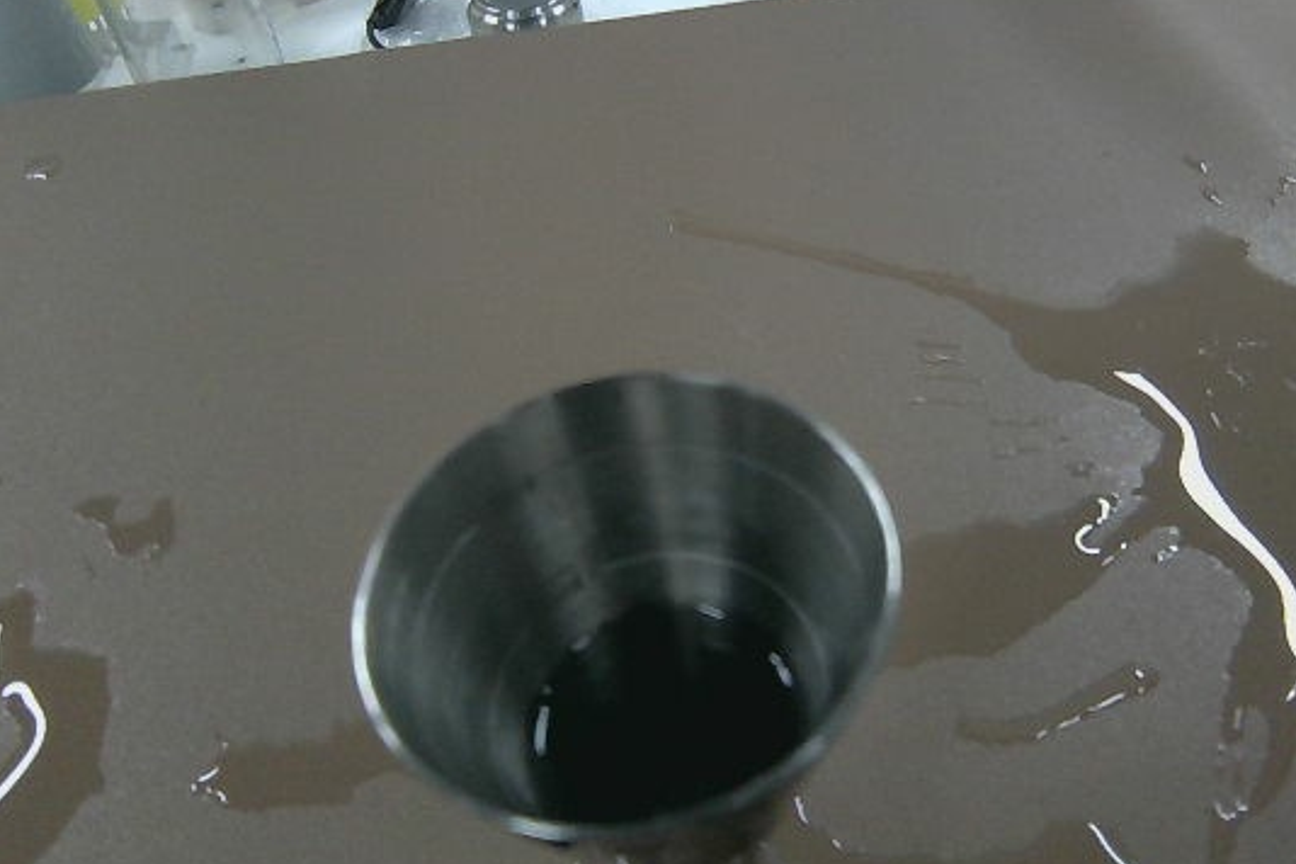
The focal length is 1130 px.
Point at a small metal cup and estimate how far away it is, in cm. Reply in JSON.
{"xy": [629, 491], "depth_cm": 12.1}
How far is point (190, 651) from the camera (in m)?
0.230
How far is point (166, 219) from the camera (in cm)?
34.4
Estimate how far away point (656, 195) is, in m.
0.341
